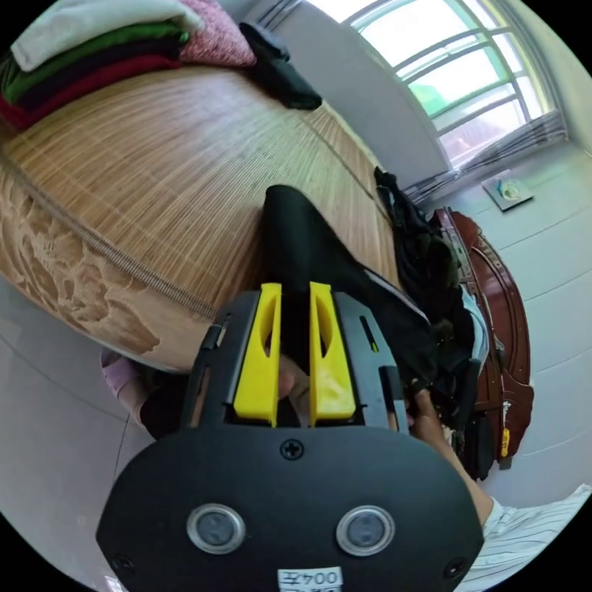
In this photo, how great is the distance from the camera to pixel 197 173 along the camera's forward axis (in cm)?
26.9

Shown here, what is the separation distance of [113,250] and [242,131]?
0.397 m

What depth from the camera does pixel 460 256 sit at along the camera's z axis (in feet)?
5.262

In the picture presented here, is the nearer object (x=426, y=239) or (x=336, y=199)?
(x=336, y=199)

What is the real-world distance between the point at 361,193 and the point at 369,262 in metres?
0.386

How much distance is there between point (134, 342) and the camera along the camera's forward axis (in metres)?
0.218

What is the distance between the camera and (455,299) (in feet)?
2.715

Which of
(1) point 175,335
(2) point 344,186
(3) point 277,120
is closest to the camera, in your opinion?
(1) point 175,335

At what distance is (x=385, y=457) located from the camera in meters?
0.045

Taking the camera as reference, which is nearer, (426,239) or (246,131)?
(246,131)

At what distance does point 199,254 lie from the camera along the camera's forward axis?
24.2 cm

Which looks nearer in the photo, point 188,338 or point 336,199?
point 188,338

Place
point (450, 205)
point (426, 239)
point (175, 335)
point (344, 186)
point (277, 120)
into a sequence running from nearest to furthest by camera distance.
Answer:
point (175, 335)
point (277, 120)
point (344, 186)
point (426, 239)
point (450, 205)

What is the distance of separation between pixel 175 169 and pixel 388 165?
2.803m

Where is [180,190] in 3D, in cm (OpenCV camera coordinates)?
(-16.4, -14.8, 24.2)

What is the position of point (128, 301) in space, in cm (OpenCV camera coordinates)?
(-19.4, 0.8, 19.2)

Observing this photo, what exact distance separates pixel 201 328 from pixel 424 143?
3000 mm

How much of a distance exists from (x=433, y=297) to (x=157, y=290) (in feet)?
3.193

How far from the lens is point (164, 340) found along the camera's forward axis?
22.9cm

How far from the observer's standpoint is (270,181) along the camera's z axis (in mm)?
390

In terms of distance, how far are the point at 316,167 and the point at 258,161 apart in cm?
26.0

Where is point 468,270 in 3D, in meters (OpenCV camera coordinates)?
(1.594, -0.221, 1.511)

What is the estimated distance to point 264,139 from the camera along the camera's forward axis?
16.80 inches
